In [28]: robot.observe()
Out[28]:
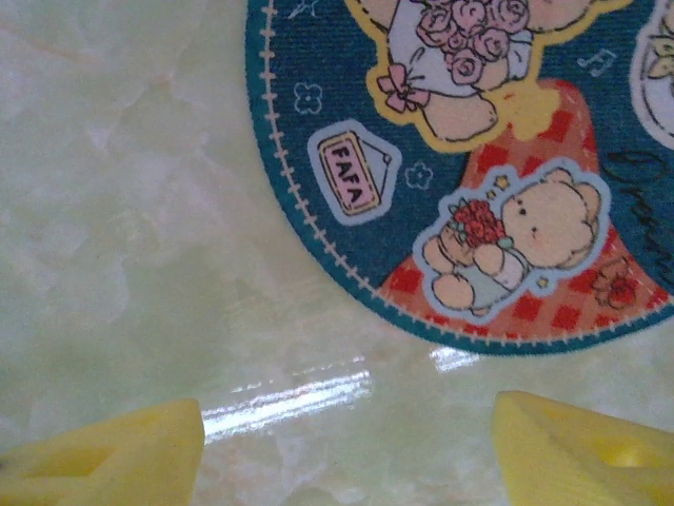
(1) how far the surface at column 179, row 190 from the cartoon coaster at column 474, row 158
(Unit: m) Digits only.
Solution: 0.092
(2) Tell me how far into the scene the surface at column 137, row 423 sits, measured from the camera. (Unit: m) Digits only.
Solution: 0.078
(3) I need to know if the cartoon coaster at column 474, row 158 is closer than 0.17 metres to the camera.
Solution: Yes
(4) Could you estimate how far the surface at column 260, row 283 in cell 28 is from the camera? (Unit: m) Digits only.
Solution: 0.139
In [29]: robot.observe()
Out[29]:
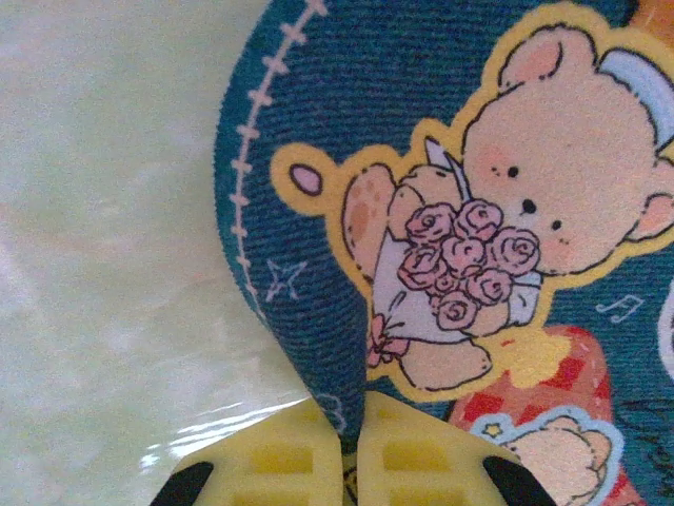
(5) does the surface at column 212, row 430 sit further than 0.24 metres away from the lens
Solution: No
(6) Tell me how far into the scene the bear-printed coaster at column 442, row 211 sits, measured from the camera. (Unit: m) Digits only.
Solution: 0.083
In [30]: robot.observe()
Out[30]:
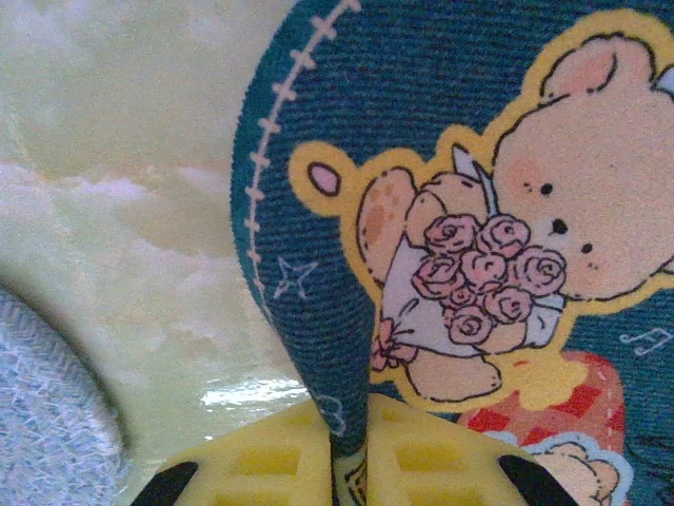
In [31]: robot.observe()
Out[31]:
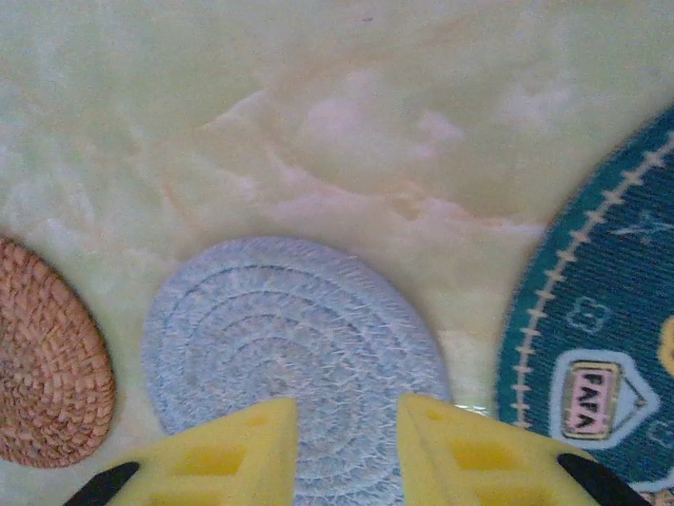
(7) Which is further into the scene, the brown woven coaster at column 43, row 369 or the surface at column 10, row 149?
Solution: brown woven coaster at column 43, row 369
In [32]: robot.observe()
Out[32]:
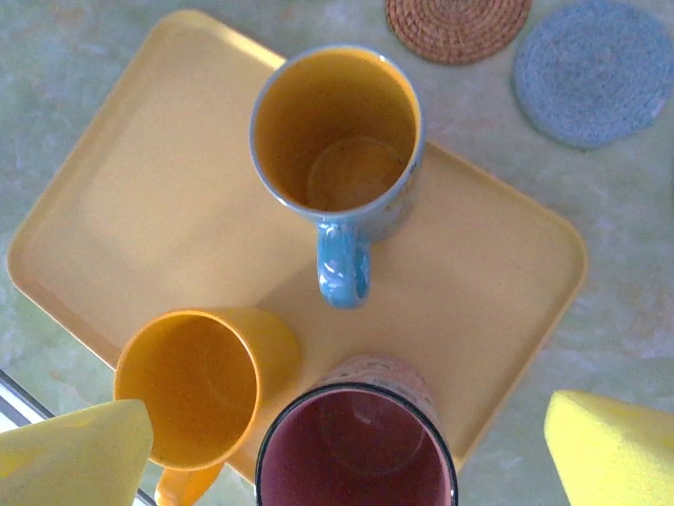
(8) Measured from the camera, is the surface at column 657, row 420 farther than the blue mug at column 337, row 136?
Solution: No
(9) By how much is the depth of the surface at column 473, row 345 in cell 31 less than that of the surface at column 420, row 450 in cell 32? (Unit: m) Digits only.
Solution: 0.150
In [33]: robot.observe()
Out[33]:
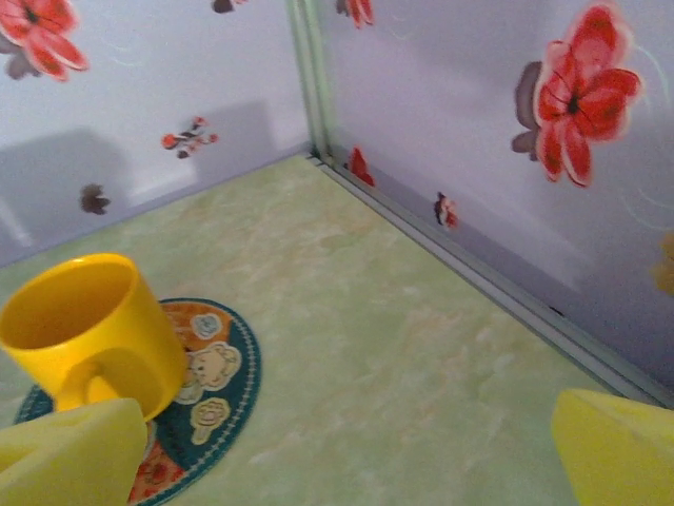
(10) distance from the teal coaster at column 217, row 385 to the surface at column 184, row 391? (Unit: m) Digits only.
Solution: 0.024
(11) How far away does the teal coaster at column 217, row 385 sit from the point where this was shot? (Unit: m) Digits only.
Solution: 0.299
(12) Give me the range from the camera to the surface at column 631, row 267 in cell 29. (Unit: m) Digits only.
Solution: 0.091
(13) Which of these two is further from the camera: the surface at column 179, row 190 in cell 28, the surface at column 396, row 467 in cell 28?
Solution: surface at column 396, row 467 in cell 28
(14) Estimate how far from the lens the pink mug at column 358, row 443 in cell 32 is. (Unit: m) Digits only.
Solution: 0.275
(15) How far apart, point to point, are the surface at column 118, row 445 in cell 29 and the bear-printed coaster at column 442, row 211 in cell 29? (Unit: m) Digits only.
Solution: 0.100
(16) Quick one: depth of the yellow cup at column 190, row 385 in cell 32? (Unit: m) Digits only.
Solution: 0.276
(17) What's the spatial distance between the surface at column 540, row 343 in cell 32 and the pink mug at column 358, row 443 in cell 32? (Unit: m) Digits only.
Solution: 0.138
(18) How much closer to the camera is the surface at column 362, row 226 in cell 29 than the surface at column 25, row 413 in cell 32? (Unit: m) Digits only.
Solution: 0.247
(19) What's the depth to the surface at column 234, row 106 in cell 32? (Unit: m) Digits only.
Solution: 0.328
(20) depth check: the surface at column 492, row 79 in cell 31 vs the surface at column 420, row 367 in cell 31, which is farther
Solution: surface at column 420, row 367 in cell 31
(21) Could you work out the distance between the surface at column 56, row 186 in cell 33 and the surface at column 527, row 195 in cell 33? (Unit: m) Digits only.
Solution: 0.509
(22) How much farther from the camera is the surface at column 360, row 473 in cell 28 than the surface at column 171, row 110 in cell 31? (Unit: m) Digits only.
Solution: 0.047
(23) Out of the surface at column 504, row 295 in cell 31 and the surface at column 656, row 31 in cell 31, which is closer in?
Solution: surface at column 656, row 31 in cell 31
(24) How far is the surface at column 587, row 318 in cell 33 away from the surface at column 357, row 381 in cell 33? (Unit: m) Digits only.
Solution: 0.210
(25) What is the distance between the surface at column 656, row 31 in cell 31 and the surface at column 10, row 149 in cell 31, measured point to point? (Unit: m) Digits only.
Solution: 0.185
